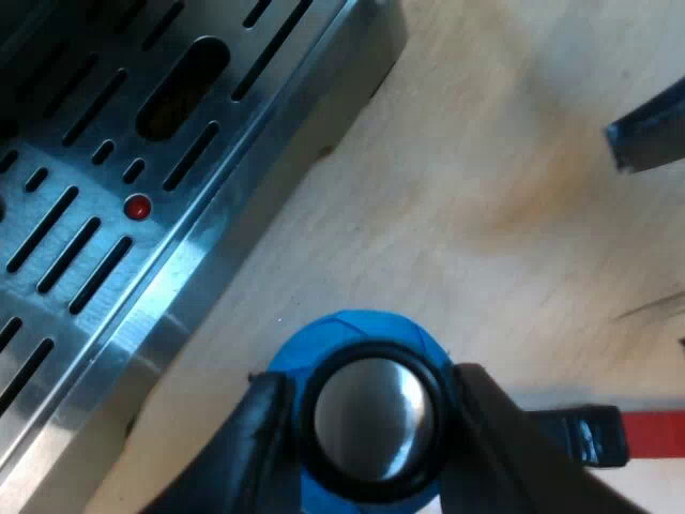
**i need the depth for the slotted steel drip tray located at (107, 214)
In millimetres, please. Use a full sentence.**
The camera is separated from the slotted steel drip tray located at (107, 214) by 264 millimetres.

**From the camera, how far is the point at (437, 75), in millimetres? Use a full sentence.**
The point at (437, 75) has a depth from the camera of 349 millimetres.

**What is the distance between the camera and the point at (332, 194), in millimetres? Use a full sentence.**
From where the picture was taken, the point at (332, 194) is about 329 millimetres away.

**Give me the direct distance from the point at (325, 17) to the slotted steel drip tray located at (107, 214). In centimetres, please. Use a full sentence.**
distance from the point at (325, 17) to the slotted steel drip tray located at (107, 214) is roughly 13 centimetres

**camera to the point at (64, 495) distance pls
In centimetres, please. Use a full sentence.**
The point at (64, 495) appears at a camera distance of 25 centimetres.

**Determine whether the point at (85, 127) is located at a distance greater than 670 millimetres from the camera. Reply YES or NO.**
NO

